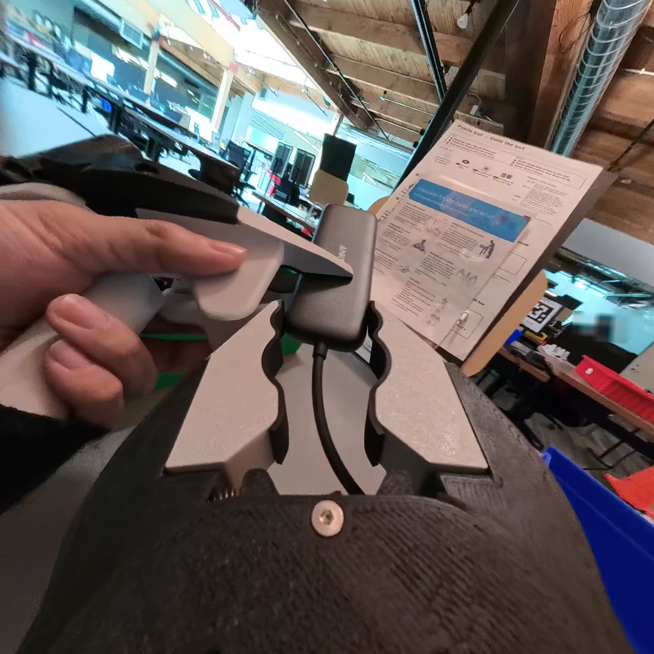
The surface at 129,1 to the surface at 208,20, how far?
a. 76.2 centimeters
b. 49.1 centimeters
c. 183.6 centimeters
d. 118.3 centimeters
d
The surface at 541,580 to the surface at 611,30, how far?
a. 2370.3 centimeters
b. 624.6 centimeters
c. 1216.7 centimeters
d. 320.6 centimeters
d
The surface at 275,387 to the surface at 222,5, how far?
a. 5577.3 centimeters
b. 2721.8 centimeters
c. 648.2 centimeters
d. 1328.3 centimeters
c
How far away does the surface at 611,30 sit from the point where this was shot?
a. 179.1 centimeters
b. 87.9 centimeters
a
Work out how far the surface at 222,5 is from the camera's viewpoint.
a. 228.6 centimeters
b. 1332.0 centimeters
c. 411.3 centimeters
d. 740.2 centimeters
c
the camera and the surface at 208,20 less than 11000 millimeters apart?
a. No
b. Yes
b
